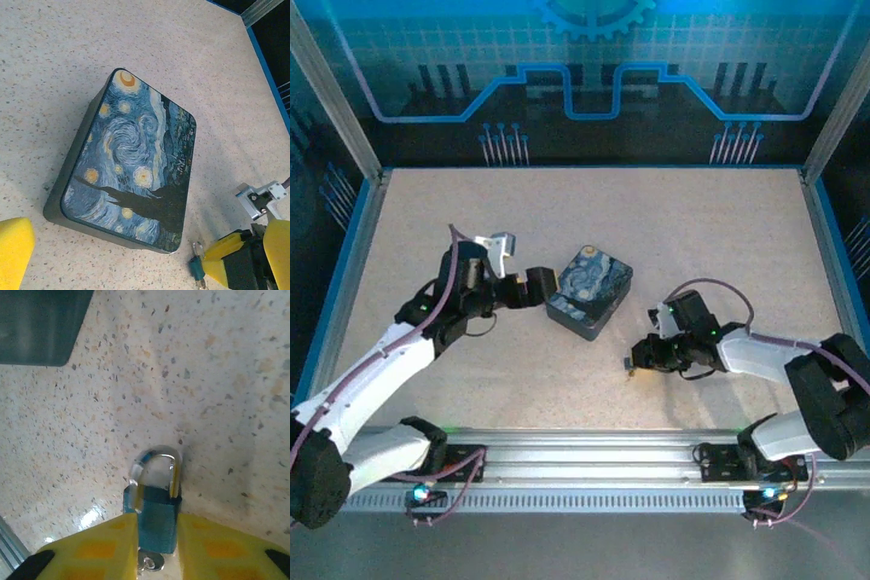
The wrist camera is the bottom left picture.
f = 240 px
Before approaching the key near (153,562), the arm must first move 0.1 inches to the left and 1.0 inches down.
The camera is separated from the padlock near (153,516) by 3.9 inches.
